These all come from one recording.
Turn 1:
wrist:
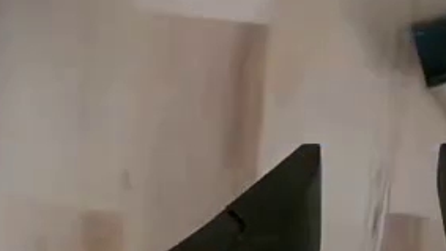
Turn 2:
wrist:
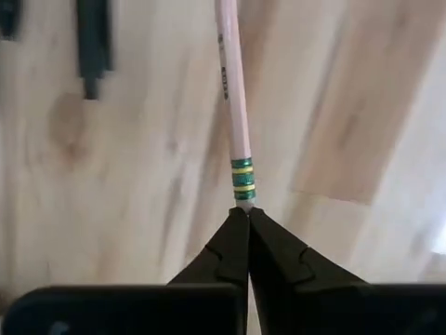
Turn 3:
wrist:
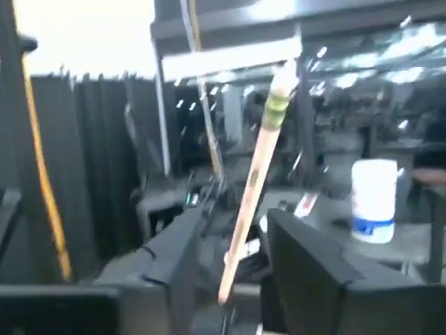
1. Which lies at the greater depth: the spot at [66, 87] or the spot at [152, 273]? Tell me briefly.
Farther: the spot at [66, 87]
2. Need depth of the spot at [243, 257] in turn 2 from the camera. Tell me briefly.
I'd estimate 6.9 centimetres.
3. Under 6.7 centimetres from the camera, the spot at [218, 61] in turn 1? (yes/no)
No
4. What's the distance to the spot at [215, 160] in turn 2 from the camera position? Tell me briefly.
Its depth is about 15.2 centimetres.
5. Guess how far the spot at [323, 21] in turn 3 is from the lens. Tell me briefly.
It's 328.9 centimetres away.
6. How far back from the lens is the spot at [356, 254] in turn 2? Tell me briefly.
Around 17.2 centimetres.
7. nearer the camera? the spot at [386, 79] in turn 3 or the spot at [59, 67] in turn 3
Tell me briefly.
Looks like the spot at [59, 67] in turn 3.
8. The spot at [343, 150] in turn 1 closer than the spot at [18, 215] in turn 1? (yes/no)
Yes
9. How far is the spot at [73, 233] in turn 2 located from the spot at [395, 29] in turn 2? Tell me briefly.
Straight line: 18.8 centimetres.
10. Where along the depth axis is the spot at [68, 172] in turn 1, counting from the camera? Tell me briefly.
18.5 centimetres.
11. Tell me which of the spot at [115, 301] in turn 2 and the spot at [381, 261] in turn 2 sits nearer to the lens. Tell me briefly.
The spot at [115, 301] in turn 2.
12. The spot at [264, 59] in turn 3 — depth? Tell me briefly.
It's 343.9 centimetres away.
